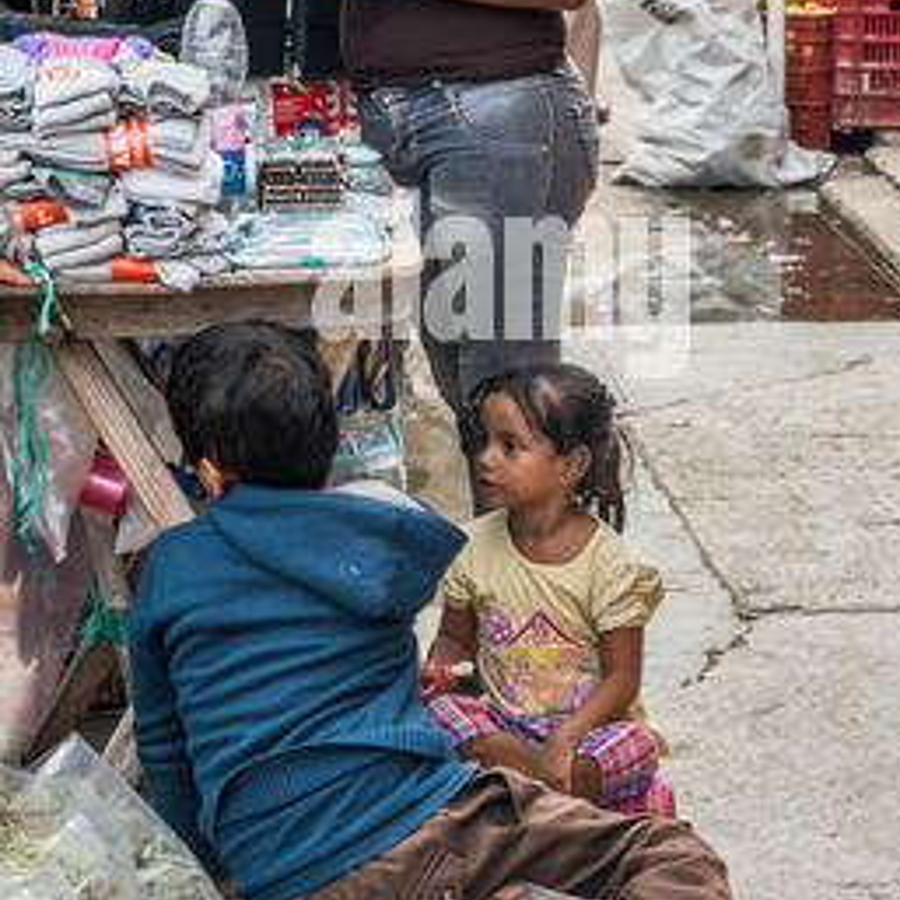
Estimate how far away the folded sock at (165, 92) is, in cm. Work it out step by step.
Edge pixels: (120, 84), (210, 91)
Actual size: about 13.2 cm
Apparent size = sqrt((210 - 120)^2 + (91 - 84)^2) = 90 px
Focal length: about 2520 px
Depth = focal length * actual size / apparent size = 2520 * 13.2 / 90 = 369.6 cm
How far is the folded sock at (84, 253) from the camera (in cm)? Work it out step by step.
Edge pixels: (36, 251), (122, 236)
Actual size: about 13.0 cm
Apparent size = sqrt((122 - 36)^2 + (251 - 236)^2) = 87 px
Depth = focal length * actual size / apparent size = 2520 * 13.0 / 87 = 376.6 cm
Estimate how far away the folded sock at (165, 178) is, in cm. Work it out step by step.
Edge pixels: (126, 195), (222, 171)
Actual size: about 14.6 cm
Apparent size = sqrt((222 - 126)^2 + (195 - 171)^2) = 99 px
Depth = focal length * actual size / apparent size = 2520 * 14.6 / 99 = 371.6 cm
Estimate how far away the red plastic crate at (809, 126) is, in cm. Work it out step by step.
Edge pixels: (810, 102), (810, 150)
Actual size: about 17.0 cm
Apparent size = 150 - 102 = 48 px
Depth = focal length * actual size / apparent size = 2520 * 17.0 / 48 = 892.5 cm
